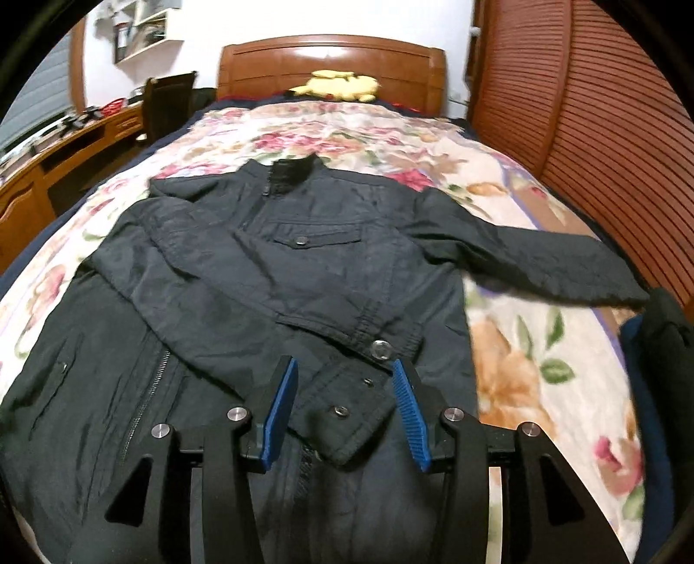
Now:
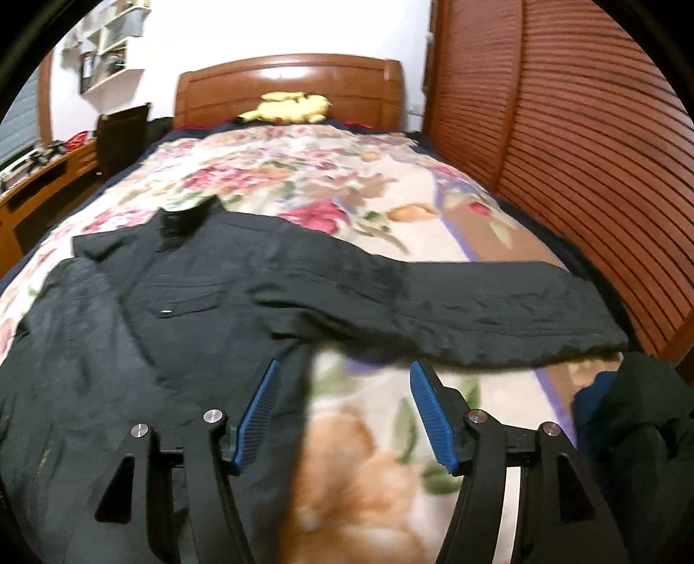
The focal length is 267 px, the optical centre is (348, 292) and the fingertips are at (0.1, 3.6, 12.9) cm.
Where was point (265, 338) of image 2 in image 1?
[424, 262]
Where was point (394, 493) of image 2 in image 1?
[529, 380]
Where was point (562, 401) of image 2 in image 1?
[611, 331]
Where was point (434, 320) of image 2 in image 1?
[530, 264]
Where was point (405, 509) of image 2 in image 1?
[537, 392]
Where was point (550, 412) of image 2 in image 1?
[605, 336]
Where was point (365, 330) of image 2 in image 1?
[492, 265]
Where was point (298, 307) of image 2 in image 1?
[451, 240]
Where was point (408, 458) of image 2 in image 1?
[530, 356]
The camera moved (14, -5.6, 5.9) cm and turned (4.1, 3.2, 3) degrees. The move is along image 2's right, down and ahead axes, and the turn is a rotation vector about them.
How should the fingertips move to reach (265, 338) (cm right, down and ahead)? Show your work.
Match in image 1: (424, 262)
Lens distortion: small
Corrected for the turn = (424, 262) rotated by (-4.1, -3.2, -3) degrees = (407, 278)
Shift in x = 407 − 265 = 142 px
Pixels from centre = 407 − 348 = 59 px
Depth = (focal length × move right − pixels from centre × move ahead) ÷ shift = (267 × 14 − 59 × 5.9) ÷ 142 = (3738 − 348.1) ÷ 142 = 3389.9 ÷ 142 = 23.9 cm
Right of the camera ≈ -7.8 cm
Down from the camera ≈ 4.2 cm
Offset = (right, down, depth) − fingertips = (-7.8, 4.2, 23.9) − (0.1, 3.6, 12.9) = (-7.9, 0.6, 11.0) cm
Would the fingertips close on that exact spot? no
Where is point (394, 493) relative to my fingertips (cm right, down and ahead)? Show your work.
Match in image 1: (529, 380)
Lens distortion: too large to triangulate
Estimated depth ≈ 15.4 cm
Right of the camera ≈ 3.4 cm
Down from the camera ≈ 14.9 cm
Offset = (right, down, depth) − fingertips = (3.4, 14.9, 15.4) − (0.1, 3.6, 12.9) = (3.3, 11.3, 2.5) cm
Would the fingertips close on that exact spot? no
